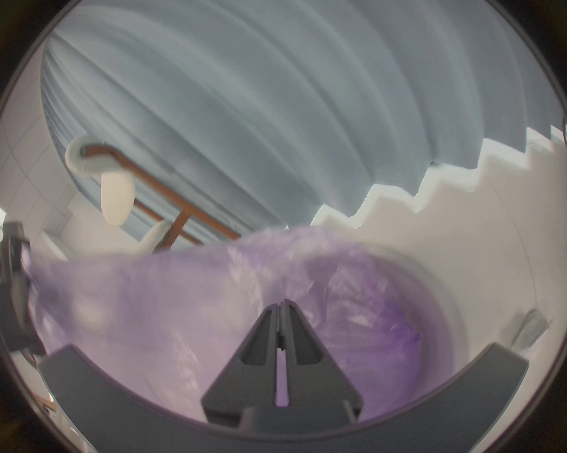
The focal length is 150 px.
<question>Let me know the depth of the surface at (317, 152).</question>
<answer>about 12.5 in</answer>
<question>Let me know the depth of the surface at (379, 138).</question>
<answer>about 10.5 in</answer>
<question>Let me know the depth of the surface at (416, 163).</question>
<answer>about 10.1 in</answer>
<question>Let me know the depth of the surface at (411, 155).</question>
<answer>about 9.6 in</answer>
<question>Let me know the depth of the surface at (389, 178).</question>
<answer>about 14.0 in</answer>
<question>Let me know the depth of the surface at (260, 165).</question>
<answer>about 16.8 in</answer>
